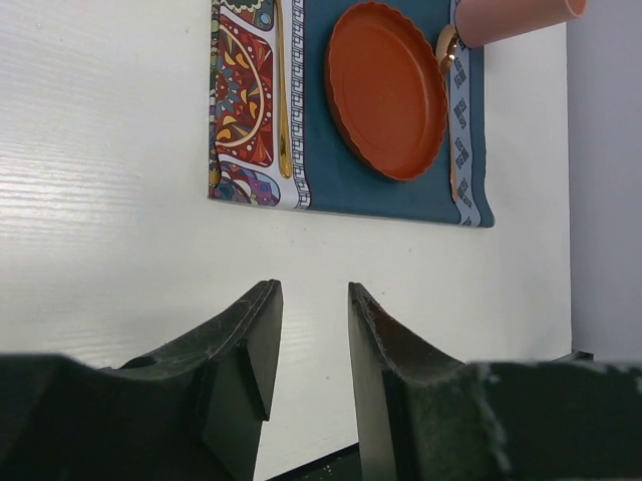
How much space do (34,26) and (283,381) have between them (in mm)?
293

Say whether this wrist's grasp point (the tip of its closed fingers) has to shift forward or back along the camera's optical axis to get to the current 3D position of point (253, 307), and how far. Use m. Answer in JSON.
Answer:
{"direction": "back", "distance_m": 0.039}

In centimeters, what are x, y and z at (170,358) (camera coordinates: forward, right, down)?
(7.5, -3.0, 2.2)

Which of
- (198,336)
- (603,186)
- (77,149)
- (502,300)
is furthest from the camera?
(603,186)

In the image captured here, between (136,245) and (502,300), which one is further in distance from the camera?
(502,300)

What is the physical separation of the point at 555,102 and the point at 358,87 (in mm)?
513

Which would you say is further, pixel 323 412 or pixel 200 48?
pixel 323 412

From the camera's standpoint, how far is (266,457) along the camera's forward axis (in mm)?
316

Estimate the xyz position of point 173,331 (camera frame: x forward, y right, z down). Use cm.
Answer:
(27.1, -10.5, 6.0)

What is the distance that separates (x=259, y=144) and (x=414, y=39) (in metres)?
0.238

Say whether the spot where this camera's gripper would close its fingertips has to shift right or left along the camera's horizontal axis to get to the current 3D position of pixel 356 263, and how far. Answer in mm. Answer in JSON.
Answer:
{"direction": "right", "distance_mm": 35}

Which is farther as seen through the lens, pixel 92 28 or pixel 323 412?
pixel 323 412

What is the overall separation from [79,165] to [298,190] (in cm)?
15.3

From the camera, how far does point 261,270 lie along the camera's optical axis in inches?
12.43

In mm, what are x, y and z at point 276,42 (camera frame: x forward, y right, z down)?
(323, -41, -167)

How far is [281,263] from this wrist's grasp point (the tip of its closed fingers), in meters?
0.181

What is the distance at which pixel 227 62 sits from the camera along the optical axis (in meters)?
0.290

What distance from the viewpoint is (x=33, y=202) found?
221 millimetres

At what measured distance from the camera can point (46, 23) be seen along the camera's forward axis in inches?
8.93

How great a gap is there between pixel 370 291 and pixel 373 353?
1.040 feet

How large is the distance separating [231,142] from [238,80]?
50 millimetres

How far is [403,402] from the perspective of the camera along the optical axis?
45mm

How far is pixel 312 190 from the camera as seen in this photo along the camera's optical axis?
334 mm

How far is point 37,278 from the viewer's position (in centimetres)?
22.3

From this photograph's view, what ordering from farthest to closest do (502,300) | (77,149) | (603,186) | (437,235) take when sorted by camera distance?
(603,186) → (502,300) → (437,235) → (77,149)

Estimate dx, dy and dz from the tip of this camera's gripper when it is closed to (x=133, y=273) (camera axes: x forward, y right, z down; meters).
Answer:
(0.106, -0.121, 0.003)

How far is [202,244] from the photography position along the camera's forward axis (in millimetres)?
284
